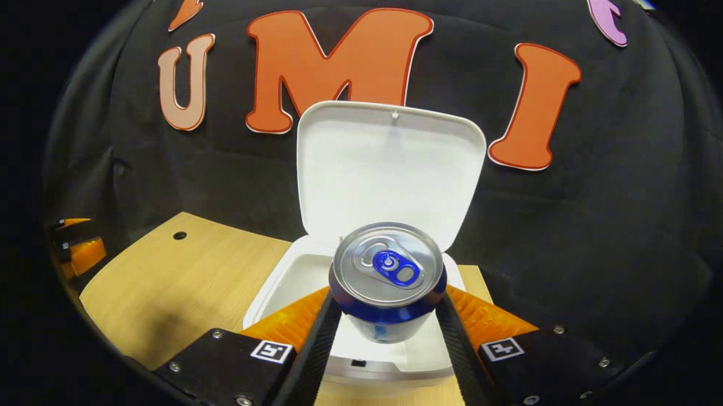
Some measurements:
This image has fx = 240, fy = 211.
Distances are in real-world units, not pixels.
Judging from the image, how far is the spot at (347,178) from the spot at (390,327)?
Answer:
About 166 mm
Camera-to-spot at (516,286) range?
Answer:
About 546 mm
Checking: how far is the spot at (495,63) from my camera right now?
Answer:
About 271 mm
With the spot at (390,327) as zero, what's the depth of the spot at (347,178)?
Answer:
About 131 mm
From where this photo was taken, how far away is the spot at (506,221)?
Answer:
About 469 mm
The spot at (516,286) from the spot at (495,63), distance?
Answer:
About 663 mm
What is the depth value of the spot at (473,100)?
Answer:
About 325 mm
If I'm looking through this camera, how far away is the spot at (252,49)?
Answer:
About 316 mm
